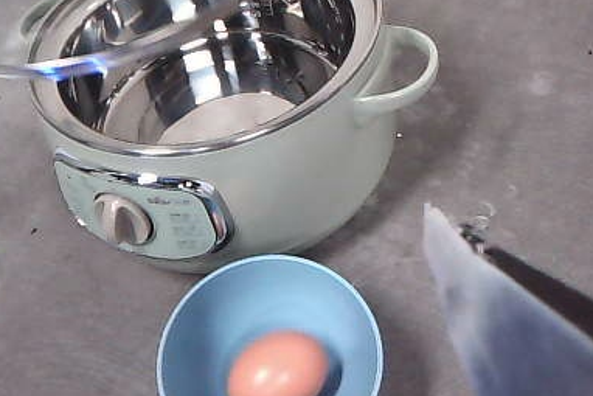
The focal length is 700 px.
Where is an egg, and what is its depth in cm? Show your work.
Position in the image: (278, 375)
Edge pixels: (228, 375), (326, 375)
Size in the image = 326 - 228 = 98 px
Real size ≈ 5.5 cm
Distance = focal length × real size / size in the image = 700 × 5.5 / 98 = 39.3 cm
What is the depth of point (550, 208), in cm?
46.6
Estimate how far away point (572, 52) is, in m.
0.567
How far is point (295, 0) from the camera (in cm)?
52.3
